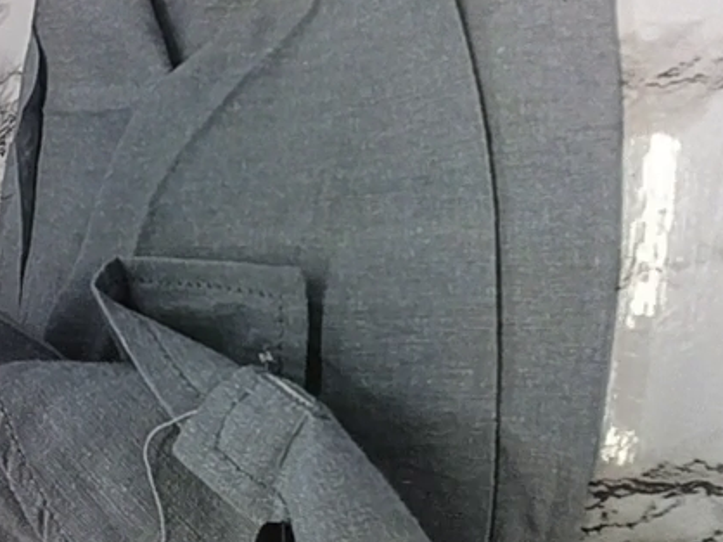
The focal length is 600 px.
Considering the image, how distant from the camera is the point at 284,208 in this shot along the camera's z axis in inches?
6.49

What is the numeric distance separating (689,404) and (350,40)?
0.425 feet

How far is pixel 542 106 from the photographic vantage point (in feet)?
0.456

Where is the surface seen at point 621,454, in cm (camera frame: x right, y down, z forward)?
(6.0, 4.2, 12.4)

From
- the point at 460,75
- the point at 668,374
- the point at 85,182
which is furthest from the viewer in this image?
the point at 85,182

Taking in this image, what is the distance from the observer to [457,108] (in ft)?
0.478

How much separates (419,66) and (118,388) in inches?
4.65

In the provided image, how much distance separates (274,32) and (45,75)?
129mm

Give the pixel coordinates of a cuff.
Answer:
(244, 432)

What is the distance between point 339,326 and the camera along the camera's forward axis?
0.494 feet

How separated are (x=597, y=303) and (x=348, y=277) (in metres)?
0.062

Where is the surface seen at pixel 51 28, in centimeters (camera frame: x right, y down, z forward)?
(-13.5, -10.7, 22.2)

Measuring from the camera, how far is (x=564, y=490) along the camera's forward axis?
4.92 inches

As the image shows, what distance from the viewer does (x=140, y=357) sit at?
0.149 meters

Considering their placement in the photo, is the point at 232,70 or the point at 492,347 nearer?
the point at 492,347

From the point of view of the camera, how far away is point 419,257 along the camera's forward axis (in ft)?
0.473

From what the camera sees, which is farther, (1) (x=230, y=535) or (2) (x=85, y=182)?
(2) (x=85, y=182)

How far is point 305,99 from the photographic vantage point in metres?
0.167
